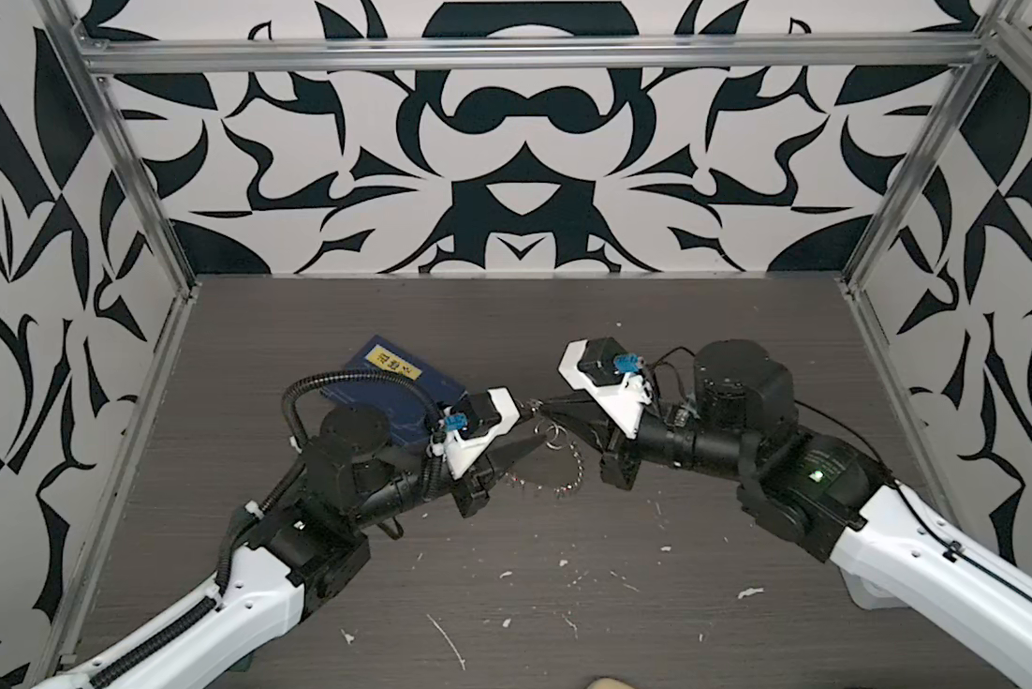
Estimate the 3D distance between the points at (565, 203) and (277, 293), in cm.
52.8
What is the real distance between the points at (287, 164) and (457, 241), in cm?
30.2
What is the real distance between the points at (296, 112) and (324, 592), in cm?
72.8
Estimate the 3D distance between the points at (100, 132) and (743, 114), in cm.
93.3
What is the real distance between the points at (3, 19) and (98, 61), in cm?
13.4
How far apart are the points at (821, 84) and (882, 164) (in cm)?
19.3
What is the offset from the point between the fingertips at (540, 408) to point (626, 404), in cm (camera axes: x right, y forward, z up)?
6.9, -6.8, 0.9
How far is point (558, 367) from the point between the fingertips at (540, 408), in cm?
10.6
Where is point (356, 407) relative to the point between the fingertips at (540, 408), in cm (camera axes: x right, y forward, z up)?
-15.9, -9.9, 0.9
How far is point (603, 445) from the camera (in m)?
0.64
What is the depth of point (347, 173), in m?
1.12
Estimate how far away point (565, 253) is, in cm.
124.6
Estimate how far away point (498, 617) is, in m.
0.87
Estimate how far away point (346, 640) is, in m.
0.85
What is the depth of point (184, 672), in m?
0.47
